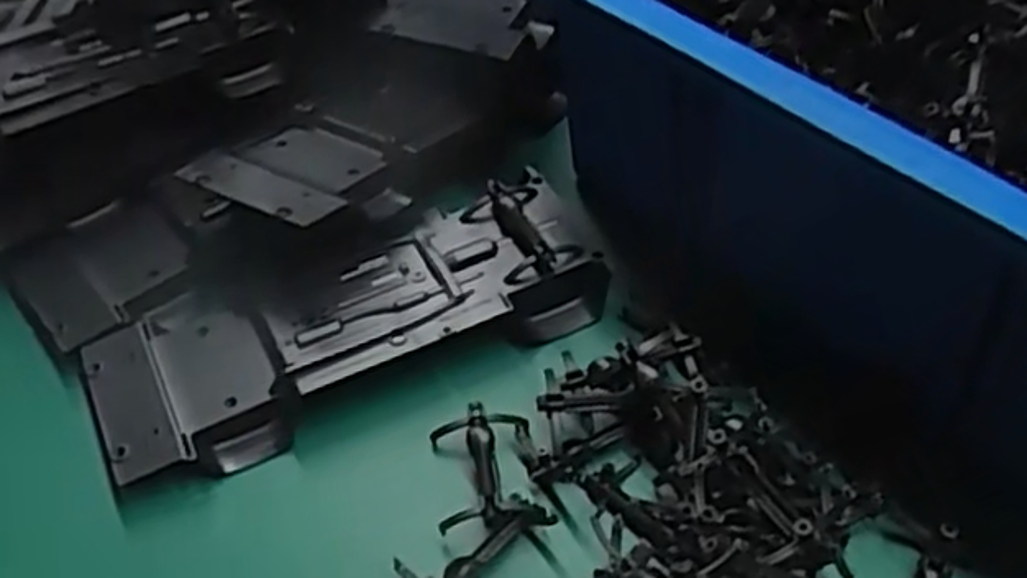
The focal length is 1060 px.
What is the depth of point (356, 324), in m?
0.395
